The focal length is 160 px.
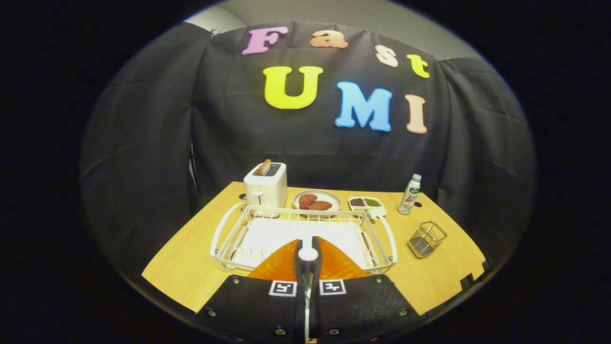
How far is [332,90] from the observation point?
71.5 cm

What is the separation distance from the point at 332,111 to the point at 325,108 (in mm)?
40

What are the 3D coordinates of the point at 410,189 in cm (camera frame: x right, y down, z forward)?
(40.1, 5.4, 53.2)

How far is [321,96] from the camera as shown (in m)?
0.726

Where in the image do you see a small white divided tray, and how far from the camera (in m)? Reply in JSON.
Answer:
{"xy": [366, 204], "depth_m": 0.636}

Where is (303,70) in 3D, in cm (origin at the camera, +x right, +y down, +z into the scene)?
(-3.3, -67.9, 66.5)

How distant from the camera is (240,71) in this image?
0.621 m

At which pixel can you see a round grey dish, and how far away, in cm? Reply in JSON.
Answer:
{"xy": [330, 196], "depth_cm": 69.3}

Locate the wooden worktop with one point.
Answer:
(191, 267)

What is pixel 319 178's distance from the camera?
0.876 metres

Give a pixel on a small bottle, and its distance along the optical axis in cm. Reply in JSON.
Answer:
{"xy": [410, 194], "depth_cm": 53.3}

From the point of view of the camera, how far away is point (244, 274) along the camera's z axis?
276mm

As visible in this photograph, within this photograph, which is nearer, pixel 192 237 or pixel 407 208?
pixel 192 237

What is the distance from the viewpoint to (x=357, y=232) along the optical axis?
464mm

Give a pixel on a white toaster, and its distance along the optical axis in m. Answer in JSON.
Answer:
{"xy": [265, 188], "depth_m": 0.471}

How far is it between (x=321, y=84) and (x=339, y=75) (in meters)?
0.131

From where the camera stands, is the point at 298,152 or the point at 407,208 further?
the point at 298,152

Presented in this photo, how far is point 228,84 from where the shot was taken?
0.643m

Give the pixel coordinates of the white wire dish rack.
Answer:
(219, 229)

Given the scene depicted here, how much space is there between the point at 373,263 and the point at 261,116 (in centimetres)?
86.6

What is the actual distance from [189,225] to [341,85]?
40.17 inches

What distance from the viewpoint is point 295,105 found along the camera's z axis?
28.94 inches

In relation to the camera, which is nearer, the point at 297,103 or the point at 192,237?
the point at 192,237
